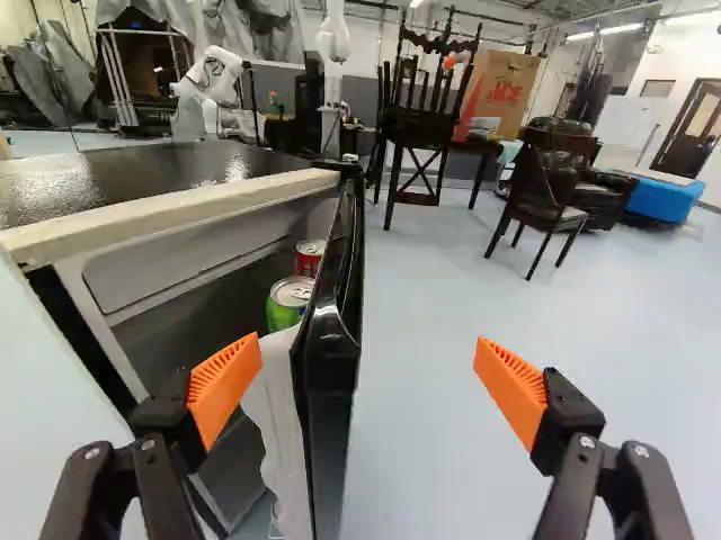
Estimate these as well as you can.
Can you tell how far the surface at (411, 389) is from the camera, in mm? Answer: The camera is 1050 mm from the surface at (411, 389).
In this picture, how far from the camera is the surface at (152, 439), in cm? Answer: 9.7 cm or so.
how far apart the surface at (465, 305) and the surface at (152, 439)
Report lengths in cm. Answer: Approximately 158.5 cm.
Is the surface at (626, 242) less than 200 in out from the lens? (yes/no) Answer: yes
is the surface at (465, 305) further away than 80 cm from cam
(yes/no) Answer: yes
